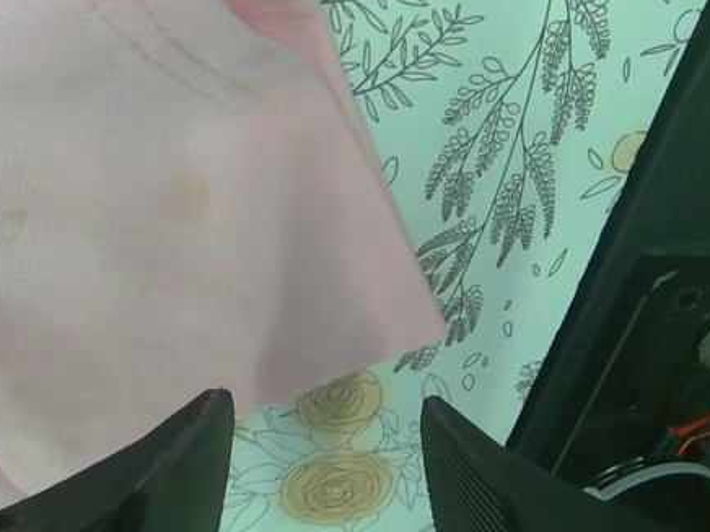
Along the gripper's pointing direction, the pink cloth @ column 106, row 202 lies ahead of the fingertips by 0.032m.
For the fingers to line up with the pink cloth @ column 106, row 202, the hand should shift 0.049m left.
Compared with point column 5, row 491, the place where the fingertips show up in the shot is higher.
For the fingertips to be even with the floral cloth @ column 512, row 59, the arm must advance 0.053m.
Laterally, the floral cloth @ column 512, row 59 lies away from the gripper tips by 0.041m right.
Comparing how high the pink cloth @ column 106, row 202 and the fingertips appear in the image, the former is higher.
